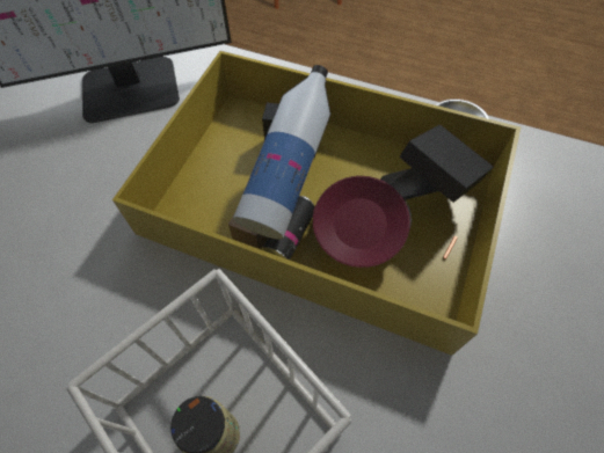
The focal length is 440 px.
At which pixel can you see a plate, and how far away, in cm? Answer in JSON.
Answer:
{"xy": [361, 221], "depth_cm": 78.2}

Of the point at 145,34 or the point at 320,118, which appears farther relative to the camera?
the point at 145,34

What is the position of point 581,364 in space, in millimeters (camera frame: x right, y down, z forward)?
(435, 215, 717)

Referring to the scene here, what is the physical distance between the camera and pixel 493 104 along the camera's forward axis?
226.0 cm

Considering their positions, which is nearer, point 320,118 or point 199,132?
point 320,118

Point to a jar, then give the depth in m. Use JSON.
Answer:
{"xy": [204, 429], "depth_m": 0.532}

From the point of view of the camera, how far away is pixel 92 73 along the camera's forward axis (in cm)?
104.3

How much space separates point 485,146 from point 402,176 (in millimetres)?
174

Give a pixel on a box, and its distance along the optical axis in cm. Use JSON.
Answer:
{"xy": [445, 162], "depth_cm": 73.8}

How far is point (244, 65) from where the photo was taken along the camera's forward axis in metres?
0.916

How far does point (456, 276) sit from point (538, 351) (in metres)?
0.167

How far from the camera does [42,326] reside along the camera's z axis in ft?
2.445

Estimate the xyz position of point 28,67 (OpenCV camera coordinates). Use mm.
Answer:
(-575, -334, 906)

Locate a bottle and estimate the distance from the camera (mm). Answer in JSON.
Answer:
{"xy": [285, 158], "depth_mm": 707}

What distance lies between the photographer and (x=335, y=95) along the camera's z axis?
35.13 inches

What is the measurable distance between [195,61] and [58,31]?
30.9 cm

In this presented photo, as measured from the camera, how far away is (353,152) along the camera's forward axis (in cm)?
92.7

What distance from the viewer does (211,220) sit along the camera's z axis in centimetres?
84.6

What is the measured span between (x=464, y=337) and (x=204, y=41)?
2.594 feet

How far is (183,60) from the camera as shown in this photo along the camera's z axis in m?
1.077
